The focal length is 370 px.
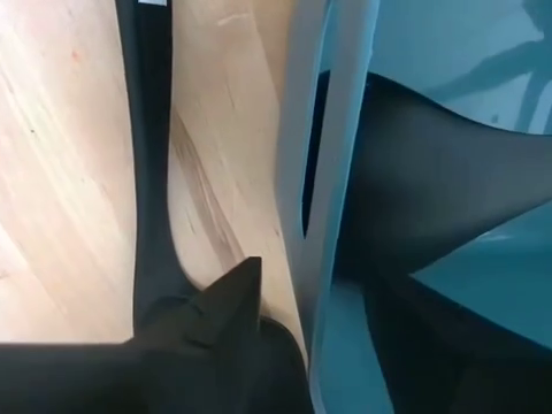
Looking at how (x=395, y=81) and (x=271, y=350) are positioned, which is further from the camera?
(x=271, y=350)

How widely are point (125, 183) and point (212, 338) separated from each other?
0.457 feet

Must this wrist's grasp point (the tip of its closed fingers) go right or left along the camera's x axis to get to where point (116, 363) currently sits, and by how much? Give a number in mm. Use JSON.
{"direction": "left", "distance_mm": 27}

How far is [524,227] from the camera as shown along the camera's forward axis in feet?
0.737

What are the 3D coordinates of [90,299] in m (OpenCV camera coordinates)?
(-0.098, 0.049, 0.198)

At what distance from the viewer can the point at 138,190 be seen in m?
0.179

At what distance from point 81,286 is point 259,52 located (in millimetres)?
148

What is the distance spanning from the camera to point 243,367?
8.2 cm

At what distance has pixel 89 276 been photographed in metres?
0.194

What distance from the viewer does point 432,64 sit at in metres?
0.188

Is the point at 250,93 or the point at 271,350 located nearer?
the point at 250,93

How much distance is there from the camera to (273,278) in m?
0.217

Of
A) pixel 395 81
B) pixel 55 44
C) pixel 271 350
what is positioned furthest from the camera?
pixel 271 350

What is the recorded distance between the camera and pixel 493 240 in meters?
0.228

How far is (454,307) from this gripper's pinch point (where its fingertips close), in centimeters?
4.2

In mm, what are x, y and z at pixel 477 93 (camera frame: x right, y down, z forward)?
(108, -61, 198)

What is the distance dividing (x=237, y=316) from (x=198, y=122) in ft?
0.411

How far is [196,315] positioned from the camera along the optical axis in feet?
0.226

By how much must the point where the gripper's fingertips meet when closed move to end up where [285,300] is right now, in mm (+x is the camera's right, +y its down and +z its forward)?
(-7, 37, 115)

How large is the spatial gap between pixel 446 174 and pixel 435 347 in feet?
0.294

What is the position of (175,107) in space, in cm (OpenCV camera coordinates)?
(-4.6, -4.6, 17.4)

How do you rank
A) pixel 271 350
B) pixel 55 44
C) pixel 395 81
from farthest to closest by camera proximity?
pixel 271 350 > pixel 395 81 > pixel 55 44

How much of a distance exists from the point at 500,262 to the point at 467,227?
0.356 feet

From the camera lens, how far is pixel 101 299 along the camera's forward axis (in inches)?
7.85

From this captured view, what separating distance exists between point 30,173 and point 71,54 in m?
0.056

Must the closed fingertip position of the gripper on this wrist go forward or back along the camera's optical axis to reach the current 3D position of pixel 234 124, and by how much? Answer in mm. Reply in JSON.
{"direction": "forward", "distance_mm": 73}
